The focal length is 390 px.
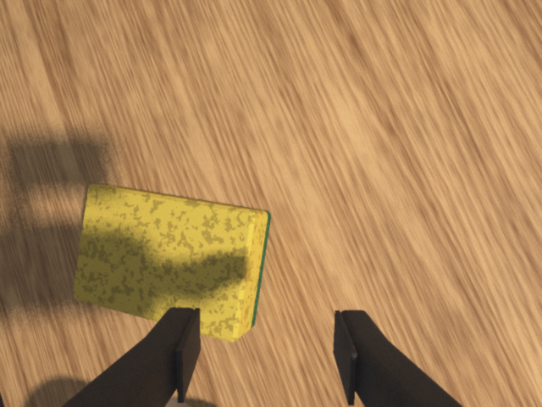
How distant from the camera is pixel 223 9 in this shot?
25.8 cm

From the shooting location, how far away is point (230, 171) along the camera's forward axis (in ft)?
0.831

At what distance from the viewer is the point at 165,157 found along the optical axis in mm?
268

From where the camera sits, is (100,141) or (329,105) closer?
(329,105)

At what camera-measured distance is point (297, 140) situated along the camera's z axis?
241 millimetres

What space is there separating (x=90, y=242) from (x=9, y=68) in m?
0.176

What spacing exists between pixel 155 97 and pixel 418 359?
233 millimetres

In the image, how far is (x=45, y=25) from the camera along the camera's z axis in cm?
30.3

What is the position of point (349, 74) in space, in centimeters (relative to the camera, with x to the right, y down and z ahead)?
(4.6, -7.6, 23.3)

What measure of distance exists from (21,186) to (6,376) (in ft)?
0.481

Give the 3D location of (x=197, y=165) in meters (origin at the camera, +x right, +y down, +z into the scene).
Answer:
(-0.049, -0.025, 0.260)

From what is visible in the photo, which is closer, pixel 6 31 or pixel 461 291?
pixel 461 291

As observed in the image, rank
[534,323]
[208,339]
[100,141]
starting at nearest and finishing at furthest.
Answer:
[534,323], [208,339], [100,141]

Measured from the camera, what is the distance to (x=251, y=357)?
246 mm

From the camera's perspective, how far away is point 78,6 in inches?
11.56

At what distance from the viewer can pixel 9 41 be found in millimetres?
313

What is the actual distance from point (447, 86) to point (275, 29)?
0.109m
